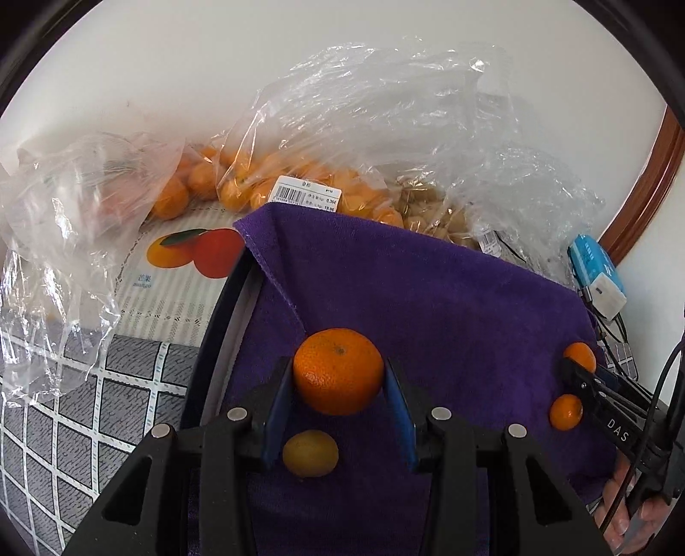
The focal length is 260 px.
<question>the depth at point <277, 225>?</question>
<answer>163 millimeters.</answer>
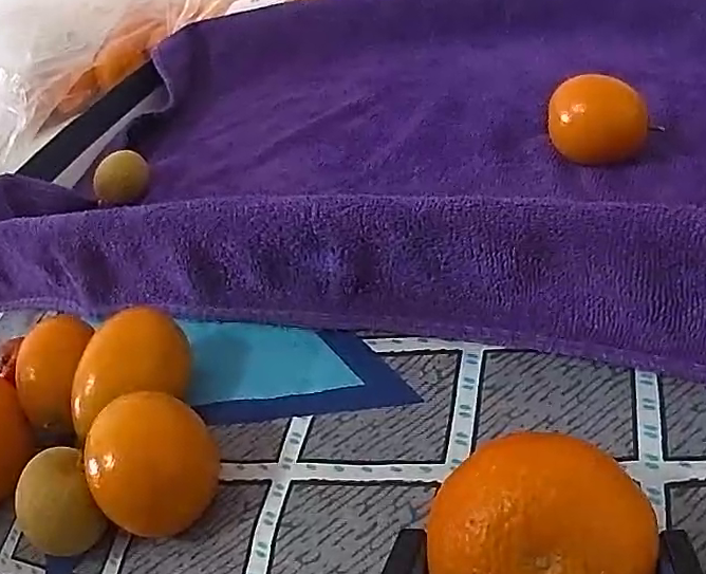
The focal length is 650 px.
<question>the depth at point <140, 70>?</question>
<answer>350 millimeters.</answer>
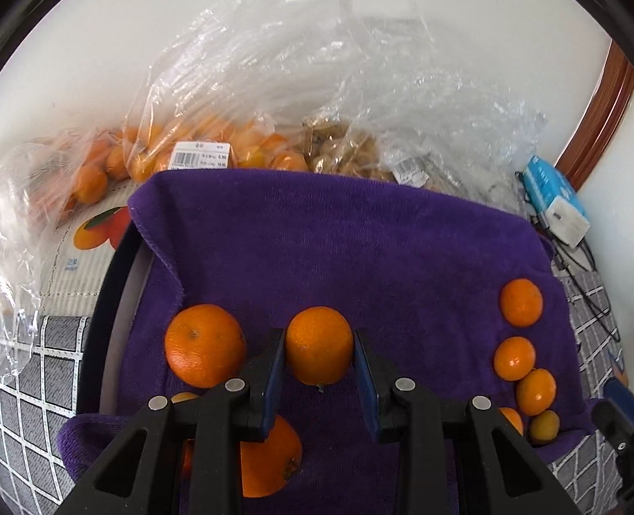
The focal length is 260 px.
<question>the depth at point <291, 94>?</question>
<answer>203 millimeters.</answer>
